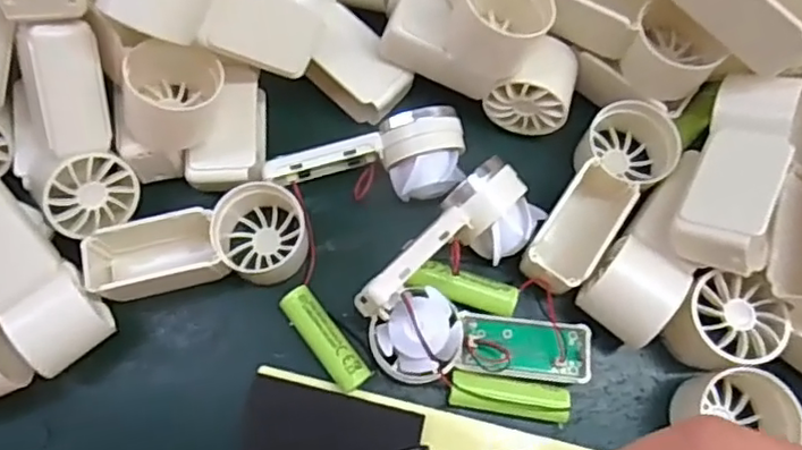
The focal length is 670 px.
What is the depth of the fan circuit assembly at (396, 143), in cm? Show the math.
Opposite edges: (263, 178), (463, 128)
Real size ≈ 9.7 cm
Size in pixels = √((463 - 263)² + (178 - 128)²) = 206 px
Distance from the camera = focal length × real size / size in pixels = 670 × 9.7 / 206 = 31.5 cm
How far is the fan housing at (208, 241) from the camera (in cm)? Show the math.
Opposite edges: (81, 254), (307, 228)
Real size ≈ 10.3 cm
Size in pixels = √((307 - 81)² + (254 - 228)²) = 227 px
Distance from the camera = focal length × real size / size in pixels = 670 × 10.3 / 227 = 30.4 cm
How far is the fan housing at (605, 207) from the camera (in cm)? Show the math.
Opposite edges: (661, 104), (540, 286)
Real size ≈ 10.1 cm
Size in pixels = √((661 - 540)² + (286 - 104)²) = 219 px
Distance from the camera = focal length × real size / size in pixels = 670 × 10.1 / 219 = 30.9 cm
